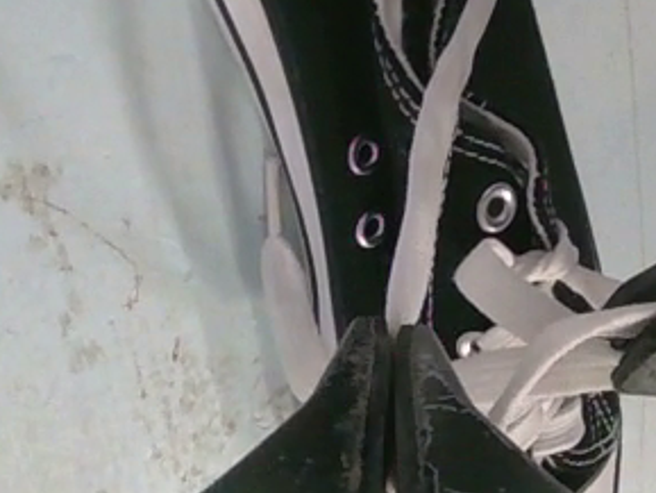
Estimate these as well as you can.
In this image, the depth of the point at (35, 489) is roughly 22 centimeters.
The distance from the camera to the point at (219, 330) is 23 centimeters.
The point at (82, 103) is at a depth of 20 centimeters.
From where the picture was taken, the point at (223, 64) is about 21 centimeters away.
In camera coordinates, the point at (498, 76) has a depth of 20 centimeters.
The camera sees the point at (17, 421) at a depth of 22 centimeters.
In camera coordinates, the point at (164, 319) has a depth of 23 centimeters.
